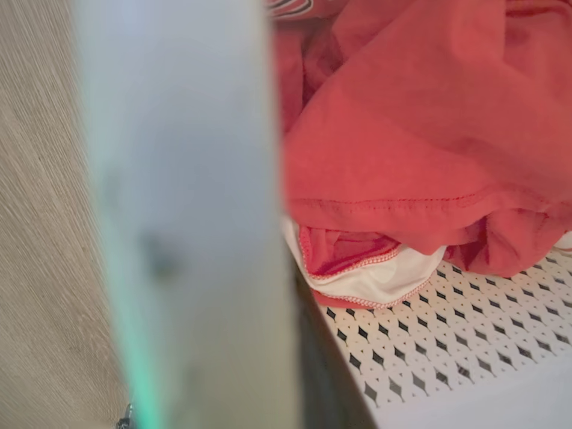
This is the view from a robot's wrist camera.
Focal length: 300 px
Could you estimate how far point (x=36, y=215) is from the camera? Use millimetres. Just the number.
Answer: 293
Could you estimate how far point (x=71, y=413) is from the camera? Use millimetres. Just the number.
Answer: 432
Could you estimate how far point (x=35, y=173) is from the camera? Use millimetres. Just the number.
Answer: 275
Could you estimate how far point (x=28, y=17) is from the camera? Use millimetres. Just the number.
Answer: 223
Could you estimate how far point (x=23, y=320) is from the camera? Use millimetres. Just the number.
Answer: 342
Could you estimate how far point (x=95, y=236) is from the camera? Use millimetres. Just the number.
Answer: 320
